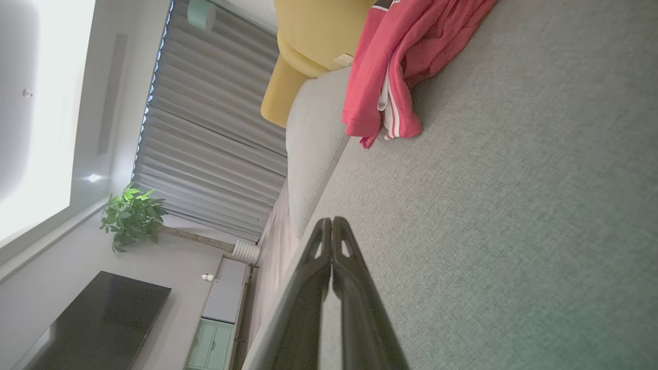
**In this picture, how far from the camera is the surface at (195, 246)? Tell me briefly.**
Looking through the camera, the surface at (195, 246) is about 141.1 inches away.

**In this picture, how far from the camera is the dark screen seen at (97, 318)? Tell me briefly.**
Looking through the camera, the dark screen seen at (97, 318) is about 83.0 inches away.

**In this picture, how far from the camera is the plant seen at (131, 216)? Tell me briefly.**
Looking through the camera, the plant seen at (131, 216) is about 120.1 inches away.

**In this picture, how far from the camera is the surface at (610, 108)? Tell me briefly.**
Looking through the camera, the surface at (610, 108) is about 4.4 inches away.

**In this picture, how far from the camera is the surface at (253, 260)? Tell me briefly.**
Looking through the camera, the surface at (253, 260) is about 140.5 inches away.

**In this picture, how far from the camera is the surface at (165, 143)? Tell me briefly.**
Looking through the camera, the surface at (165, 143) is about 140.0 inches away.

